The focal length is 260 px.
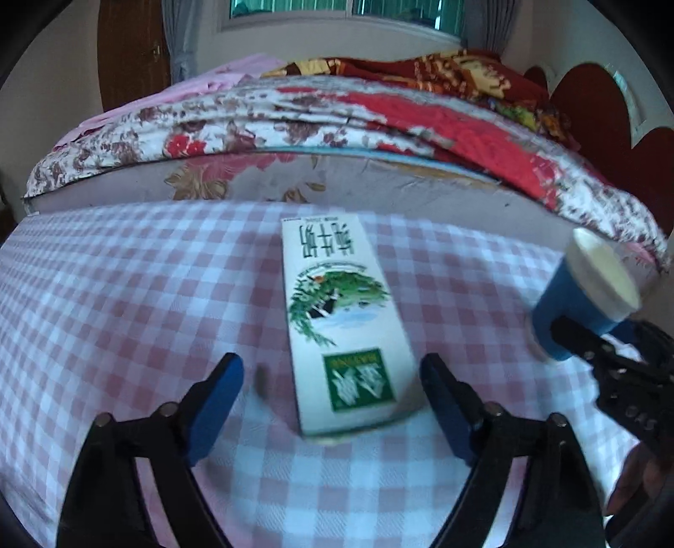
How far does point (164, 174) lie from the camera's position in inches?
10.72

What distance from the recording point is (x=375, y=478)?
3.94 inches

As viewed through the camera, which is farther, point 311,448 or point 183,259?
point 183,259

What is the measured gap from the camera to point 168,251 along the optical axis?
0.193 metres

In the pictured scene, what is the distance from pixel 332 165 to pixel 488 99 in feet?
3.434

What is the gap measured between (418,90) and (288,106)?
0.582m

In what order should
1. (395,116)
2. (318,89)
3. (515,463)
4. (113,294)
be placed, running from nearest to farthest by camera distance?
(515,463) < (113,294) < (395,116) < (318,89)

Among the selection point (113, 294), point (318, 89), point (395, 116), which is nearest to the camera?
point (113, 294)

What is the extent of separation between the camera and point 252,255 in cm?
19.4

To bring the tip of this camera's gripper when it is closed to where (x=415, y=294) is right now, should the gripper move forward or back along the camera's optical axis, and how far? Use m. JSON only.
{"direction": "forward", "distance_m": 0.046}

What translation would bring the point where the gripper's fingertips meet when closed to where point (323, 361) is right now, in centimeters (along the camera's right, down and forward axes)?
(-0.2, -0.4, -2.7)

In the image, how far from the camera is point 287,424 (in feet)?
0.386

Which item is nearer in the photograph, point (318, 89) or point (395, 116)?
point (395, 116)

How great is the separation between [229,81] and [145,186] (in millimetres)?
551

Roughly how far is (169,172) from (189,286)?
0.213 meters

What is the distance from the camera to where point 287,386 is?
5.17 inches

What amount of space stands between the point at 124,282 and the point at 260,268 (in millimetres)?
123

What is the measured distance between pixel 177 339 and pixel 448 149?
0.320 m

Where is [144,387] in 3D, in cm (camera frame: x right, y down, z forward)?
(-11.3, 6.1, 11.9)

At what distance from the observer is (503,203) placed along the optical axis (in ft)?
0.870

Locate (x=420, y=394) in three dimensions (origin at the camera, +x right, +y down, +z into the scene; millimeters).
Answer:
(38, 45, 96)

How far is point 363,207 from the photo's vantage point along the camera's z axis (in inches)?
11.69

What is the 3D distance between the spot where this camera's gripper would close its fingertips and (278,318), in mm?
45

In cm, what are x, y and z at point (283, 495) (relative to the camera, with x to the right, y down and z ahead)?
(-2.2, 10.0, 9.3)

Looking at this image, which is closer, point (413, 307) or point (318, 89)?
point (413, 307)

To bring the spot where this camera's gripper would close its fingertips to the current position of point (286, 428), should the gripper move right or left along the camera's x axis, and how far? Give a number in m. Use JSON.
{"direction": "left", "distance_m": 0.022}

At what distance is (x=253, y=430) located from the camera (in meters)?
0.114
